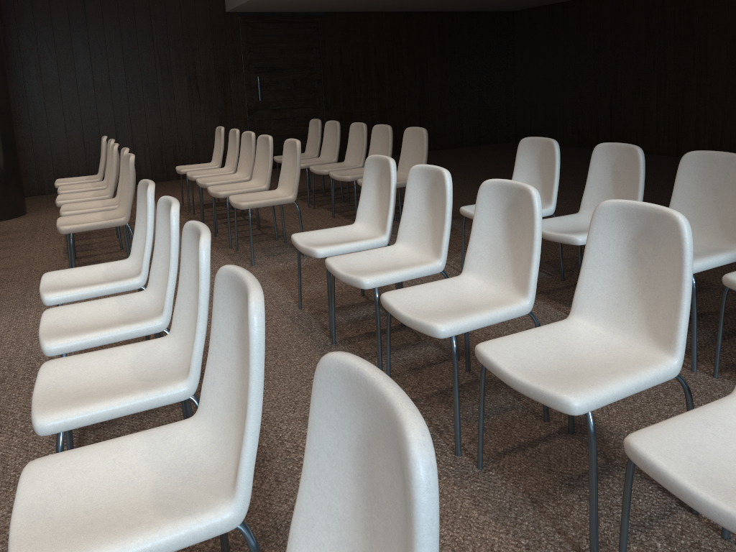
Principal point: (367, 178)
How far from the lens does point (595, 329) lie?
6.86ft

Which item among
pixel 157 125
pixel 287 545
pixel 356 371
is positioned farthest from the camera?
pixel 157 125

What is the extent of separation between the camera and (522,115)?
12.0 meters

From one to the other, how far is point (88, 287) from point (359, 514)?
2234mm

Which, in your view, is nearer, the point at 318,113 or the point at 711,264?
the point at 711,264

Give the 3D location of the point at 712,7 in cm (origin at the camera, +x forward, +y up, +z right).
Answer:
(830, 226, 454)

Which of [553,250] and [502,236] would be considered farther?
[553,250]

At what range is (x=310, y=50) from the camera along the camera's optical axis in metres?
10.2

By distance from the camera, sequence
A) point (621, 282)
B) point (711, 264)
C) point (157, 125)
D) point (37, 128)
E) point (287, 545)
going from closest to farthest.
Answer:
1. point (287, 545)
2. point (621, 282)
3. point (711, 264)
4. point (37, 128)
5. point (157, 125)

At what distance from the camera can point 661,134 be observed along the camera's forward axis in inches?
364

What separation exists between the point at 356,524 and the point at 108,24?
29.6 ft

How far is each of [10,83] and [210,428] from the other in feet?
27.2

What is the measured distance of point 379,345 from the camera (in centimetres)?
276

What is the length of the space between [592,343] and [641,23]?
8506 millimetres

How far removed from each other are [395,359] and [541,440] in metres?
0.88

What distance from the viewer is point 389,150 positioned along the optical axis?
592cm

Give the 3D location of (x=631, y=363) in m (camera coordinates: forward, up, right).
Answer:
(1.85, -0.54, 0.77)

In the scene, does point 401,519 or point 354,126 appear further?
point 354,126

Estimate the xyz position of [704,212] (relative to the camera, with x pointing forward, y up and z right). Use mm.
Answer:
(3096, -165, 1655)

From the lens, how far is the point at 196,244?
2080mm

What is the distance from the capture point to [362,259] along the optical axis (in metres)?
3.09

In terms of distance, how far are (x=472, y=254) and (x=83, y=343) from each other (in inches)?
61.2

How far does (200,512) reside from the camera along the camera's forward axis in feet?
4.22
